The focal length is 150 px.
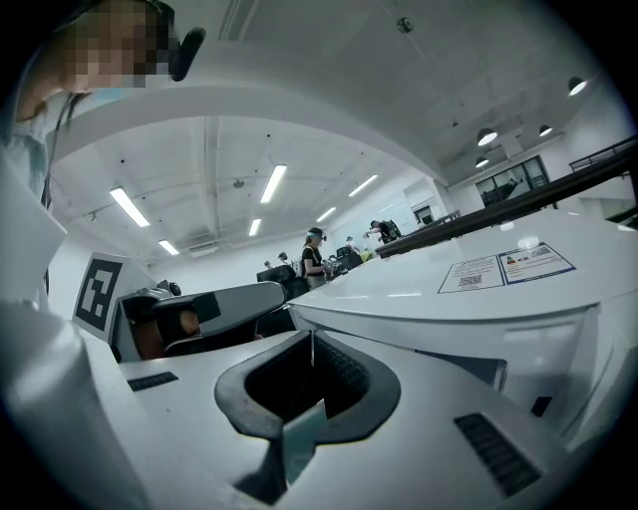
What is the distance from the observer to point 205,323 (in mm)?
86

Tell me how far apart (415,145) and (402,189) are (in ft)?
7.455

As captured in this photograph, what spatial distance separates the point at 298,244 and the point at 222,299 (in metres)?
5.431

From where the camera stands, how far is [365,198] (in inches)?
200.28

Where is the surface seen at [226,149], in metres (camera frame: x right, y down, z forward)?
(-1.673, -1.917, 2.166)

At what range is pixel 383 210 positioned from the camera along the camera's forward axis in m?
4.731

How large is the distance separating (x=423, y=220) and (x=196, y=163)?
5951 millimetres

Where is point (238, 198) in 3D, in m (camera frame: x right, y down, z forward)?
(-2.138, -1.505, 3.626)

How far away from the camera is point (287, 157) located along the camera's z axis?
303.8 cm

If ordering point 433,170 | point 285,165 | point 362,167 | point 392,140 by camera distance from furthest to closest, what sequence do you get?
point 362,167
point 433,170
point 285,165
point 392,140

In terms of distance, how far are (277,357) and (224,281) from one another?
17.973 ft

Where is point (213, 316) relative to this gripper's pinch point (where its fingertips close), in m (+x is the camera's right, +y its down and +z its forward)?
(-0.068, -0.009, -0.016)

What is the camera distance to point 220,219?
13.438ft

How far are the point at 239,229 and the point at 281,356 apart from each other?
546.5 cm

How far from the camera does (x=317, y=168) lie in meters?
3.838

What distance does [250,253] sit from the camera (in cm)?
501.9

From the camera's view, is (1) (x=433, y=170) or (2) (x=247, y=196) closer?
(1) (x=433, y=170)

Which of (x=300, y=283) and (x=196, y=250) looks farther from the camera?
(x=196, y=250)

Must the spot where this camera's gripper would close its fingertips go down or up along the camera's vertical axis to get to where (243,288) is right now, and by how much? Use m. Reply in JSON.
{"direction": "up", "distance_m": 0.026}

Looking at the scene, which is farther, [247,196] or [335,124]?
[247,196]

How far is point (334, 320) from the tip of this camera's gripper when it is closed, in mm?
67

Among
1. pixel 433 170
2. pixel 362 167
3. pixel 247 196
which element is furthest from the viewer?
pixel 362 167

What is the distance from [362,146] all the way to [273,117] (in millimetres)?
3491

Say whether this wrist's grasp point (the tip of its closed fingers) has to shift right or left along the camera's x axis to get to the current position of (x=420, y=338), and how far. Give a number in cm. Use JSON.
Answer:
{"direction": "right", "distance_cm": 7.4}

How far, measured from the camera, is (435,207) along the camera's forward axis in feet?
12.910

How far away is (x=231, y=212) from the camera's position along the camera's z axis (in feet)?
13.320

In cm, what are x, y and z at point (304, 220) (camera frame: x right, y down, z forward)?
(-52.4, -127.6, 551.9)
